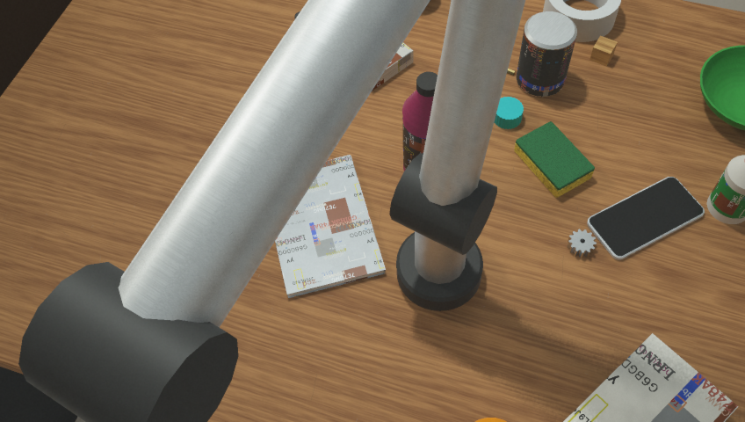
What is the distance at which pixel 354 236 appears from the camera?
1.057 meters

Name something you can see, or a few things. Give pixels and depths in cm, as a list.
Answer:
- phone (645, 217): 105.7 cm
- gear (581, 243): 103.2 cm

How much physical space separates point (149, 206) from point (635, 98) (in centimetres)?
73.2

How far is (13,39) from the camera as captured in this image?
48.24 inches

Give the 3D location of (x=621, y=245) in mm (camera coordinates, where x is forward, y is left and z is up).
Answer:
(1036, -330, -46)

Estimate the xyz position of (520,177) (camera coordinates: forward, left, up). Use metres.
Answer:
(1.110, -0.210, 0.048)

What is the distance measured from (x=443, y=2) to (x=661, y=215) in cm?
50.7

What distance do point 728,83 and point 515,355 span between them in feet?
1.824

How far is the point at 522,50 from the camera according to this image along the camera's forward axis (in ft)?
3.736

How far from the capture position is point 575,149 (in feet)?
3.605

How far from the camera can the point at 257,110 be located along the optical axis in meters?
0.466

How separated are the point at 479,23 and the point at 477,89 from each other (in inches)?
2.78

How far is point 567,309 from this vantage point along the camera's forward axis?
1.000 meters

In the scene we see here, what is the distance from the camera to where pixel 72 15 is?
1319 mm

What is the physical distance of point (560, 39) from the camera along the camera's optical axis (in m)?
1.097

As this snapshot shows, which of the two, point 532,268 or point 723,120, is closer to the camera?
point 532,268

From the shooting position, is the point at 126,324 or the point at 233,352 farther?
the point at 233,352

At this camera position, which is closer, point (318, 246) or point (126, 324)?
point (126, 324)
